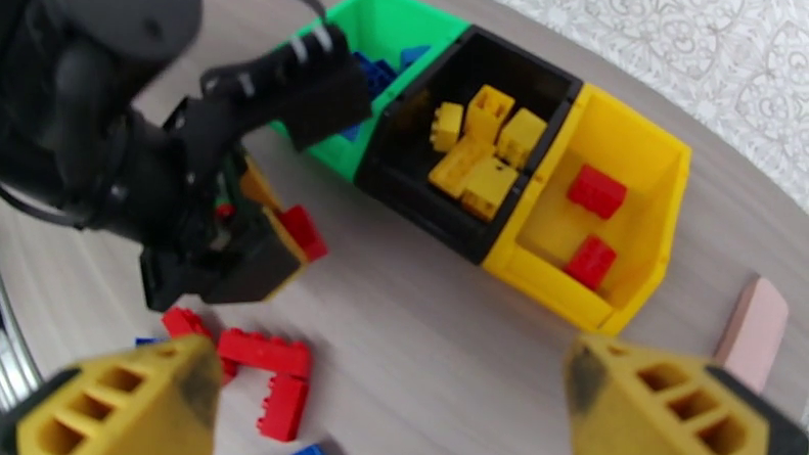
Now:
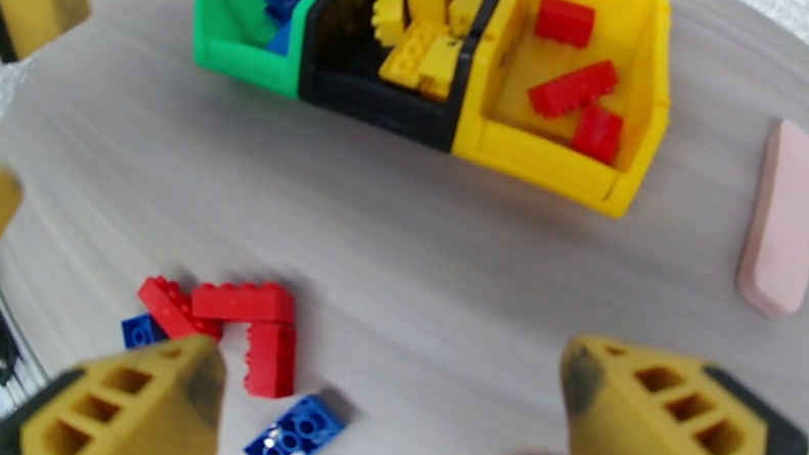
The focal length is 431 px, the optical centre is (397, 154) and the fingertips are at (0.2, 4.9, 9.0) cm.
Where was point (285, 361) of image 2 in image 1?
[298, 411]
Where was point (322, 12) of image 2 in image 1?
[396, 112]
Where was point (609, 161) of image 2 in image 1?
[605, 295]
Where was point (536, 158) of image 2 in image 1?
[551, 287]
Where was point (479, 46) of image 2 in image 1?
[529, 184]
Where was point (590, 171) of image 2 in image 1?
[591, 303]
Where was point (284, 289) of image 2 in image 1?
[307, 350]
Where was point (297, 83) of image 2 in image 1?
[356, 169]
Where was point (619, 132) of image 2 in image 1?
[611, 264]
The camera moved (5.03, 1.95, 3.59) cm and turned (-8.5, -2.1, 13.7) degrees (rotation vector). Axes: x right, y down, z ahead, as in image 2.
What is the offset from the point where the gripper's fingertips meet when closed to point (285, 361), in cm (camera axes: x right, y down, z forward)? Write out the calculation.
Same point in image 1: (298, 411)
Lens distortion: too large to triangulate
Depth by eye ~ 23.7 cm
Right of the camera ~ -7.0 cm
Down from the camera ~ 12.8 cm
From the fingertips = (right, down, depth) - fingertips = (-7.0, 12.8, 23.7) - (0.2, 4.9, 9.0) = (-7.2, 7.9, 14.7) cm
If I closed now, would that point be between the fingertips? no
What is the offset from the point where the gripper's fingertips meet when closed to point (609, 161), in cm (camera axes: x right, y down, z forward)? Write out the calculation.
Same point in image 1: (605, 295)
Lens distortion: too large to triangulate
Depth by eye ~ 26.6 cm
Right of the camera ~ 14.4 cm
Down from the camera ~ 0.4 cm
From the fingertips = (right, down, depth) - fingertips = (14.4, 0.4, 26.6) - (0.2, 4.9, 9.0) = (14.2, -4.5, 17.6) cm
If I closed now, would that point be between the fingertips? no
